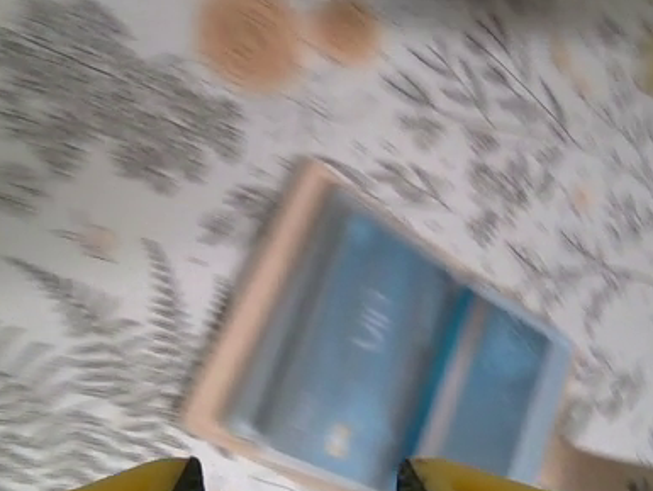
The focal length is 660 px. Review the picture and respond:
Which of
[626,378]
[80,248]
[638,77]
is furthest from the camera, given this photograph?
[638,77]

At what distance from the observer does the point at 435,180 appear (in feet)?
0.906

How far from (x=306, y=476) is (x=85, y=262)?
0.105m

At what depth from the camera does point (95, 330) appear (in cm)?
20.5

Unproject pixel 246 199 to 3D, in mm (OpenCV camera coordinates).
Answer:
(-28, -16, 234)

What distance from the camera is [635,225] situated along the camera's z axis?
33.7cm

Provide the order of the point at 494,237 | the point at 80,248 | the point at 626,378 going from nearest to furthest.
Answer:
the point at 80,248 → the point at 494,237 → the point at 626,378

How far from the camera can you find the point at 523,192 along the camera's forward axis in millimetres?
300

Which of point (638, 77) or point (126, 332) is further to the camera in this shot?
point (638, 77)

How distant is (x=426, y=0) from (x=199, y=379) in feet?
0.597

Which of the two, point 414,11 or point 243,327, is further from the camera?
point 414,11

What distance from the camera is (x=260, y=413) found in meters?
0.222

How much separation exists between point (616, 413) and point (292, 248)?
0.185 meters

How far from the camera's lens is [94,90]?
21.0 cm

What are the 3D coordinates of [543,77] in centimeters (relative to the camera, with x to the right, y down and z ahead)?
(10.1, -7.8, 31.3)

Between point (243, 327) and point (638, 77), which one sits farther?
point (638, 77)

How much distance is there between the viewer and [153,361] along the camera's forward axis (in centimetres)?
21.3

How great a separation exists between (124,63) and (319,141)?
0.250 ft

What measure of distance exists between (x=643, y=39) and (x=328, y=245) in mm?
228

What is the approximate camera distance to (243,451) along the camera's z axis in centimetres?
22.0

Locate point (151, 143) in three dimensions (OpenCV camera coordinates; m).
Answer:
(-0.059, -0.034, 0.218)

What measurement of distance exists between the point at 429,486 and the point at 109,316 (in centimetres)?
15.2

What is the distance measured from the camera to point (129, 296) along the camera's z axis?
0.691ft
